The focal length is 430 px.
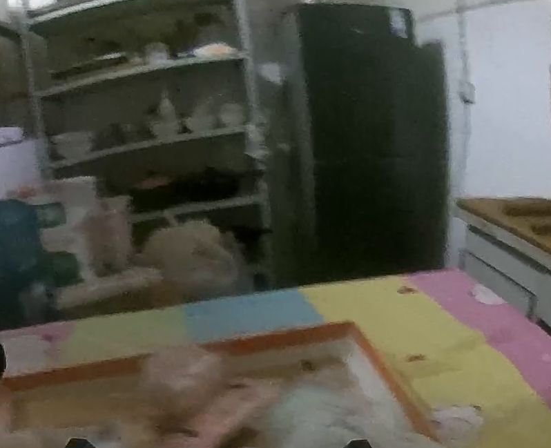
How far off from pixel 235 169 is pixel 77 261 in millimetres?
1102

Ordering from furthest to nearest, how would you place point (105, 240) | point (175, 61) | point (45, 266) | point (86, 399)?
point (175, 61), point (105, 240), point (45, 266), point (86, 399)

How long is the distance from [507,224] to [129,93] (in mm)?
1810

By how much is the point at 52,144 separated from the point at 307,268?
4.480ft

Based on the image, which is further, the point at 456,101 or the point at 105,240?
the point at 456,101

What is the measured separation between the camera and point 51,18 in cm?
163.4

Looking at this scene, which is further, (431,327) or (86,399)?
(431,327)

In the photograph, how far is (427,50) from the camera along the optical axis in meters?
1.936

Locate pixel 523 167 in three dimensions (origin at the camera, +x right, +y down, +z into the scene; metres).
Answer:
(0.988, -0.285, 1.500)

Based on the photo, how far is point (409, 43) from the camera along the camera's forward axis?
1.762 m

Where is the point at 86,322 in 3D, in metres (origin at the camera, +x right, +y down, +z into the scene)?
(-0.215, 0.106, 0.443)

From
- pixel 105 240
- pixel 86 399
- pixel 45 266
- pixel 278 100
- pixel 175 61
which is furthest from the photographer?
pixel 278 100

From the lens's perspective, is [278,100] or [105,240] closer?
[105,240]

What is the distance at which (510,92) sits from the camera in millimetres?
1496

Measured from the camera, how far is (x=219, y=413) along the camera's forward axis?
24.5 centimetres

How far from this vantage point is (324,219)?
192.5 cm

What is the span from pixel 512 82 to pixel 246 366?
5.508ft

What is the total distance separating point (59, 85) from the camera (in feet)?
5.653

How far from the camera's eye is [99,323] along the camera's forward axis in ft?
1.432

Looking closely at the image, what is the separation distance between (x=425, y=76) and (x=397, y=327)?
178.5 centimetres

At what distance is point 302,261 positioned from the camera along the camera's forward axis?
216.2cm

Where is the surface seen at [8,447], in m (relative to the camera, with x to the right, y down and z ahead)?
(-0.162, 0.128, 0.194)

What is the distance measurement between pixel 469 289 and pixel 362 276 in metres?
1.610
